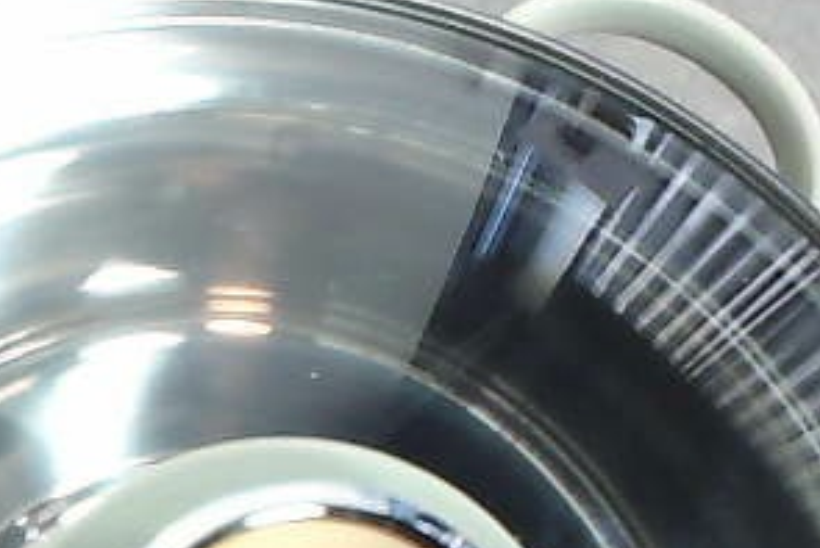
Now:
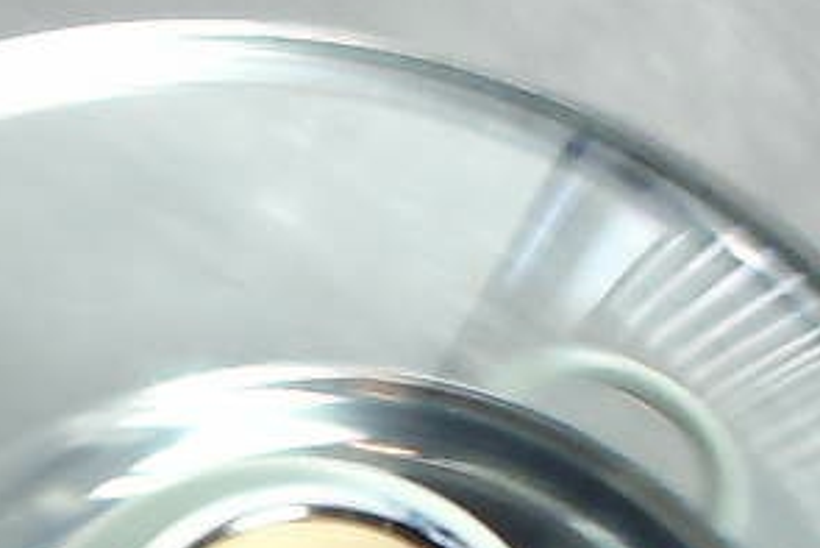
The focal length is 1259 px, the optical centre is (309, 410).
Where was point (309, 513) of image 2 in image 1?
moved
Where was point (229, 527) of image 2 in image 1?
moved
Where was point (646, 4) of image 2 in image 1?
out of view
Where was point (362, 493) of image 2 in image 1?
moved
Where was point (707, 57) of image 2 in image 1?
out of view
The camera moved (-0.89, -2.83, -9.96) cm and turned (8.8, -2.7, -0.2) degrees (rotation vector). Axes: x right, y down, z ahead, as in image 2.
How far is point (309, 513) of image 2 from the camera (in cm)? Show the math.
Match in image 1: it moved, so can't triangulate
Depth by eye ≈ 11.7 cm
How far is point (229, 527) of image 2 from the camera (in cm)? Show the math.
Match in image 1: it moved, so can't triangulate
Depth by eye ≈ 11.5 cm
